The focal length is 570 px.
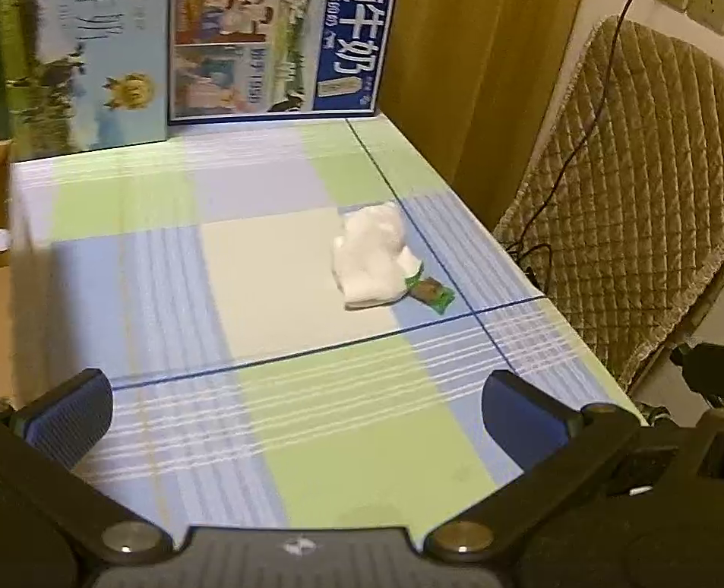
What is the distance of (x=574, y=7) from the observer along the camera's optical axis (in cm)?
92.1

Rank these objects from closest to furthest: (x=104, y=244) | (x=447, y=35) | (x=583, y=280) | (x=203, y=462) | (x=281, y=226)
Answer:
(x=203, y=462) < (x=104, y=244) < (x=281, y=226) < (x=447, y=35) < (x=583, y=280)

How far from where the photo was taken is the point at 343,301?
0.502m

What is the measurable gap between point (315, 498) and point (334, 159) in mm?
422

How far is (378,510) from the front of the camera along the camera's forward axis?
366 mm

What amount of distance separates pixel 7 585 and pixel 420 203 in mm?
607

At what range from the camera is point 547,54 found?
0.980 metres

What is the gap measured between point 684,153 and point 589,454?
0.857 m

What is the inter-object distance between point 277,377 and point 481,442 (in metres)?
0.165

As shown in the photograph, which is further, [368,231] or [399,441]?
[368,231]

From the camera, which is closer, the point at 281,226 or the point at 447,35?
the point at 281,226

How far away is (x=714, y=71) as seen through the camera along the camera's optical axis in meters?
0.688

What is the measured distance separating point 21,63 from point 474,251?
20.33 inches

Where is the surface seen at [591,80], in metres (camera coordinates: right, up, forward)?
(0.407, 0.356, 0.876)

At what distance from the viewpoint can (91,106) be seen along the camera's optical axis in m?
0.549

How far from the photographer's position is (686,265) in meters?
0.783

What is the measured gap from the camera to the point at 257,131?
2.223ft

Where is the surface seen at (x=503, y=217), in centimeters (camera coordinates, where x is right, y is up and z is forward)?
(28.9, 15.0, 111.9)

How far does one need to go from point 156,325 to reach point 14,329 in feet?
0.606

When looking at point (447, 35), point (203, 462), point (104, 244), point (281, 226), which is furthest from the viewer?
point (447, 35)

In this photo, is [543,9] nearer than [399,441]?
No

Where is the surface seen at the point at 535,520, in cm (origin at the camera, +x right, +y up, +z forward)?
(2.3, -3.0, 6.8)

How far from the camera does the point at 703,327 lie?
86.9 centimetres
